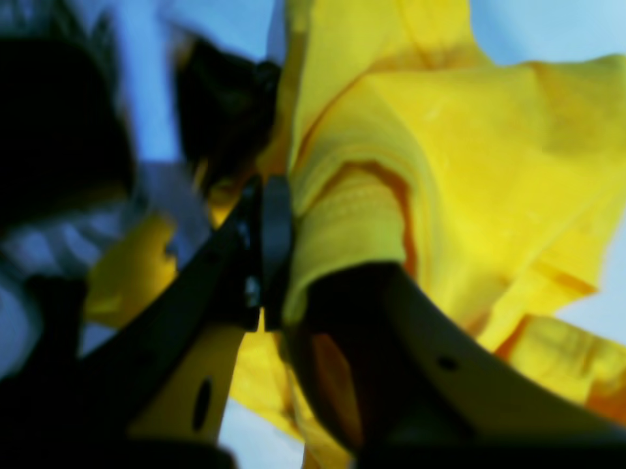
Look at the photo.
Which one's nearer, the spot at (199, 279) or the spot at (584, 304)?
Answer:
the spot at (199, 279)
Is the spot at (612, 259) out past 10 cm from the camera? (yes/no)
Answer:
yes
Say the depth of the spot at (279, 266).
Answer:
roughly 9 cm
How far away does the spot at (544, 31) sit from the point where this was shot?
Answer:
roughly 21 cm
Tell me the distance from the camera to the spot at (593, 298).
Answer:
roughly 23 cm
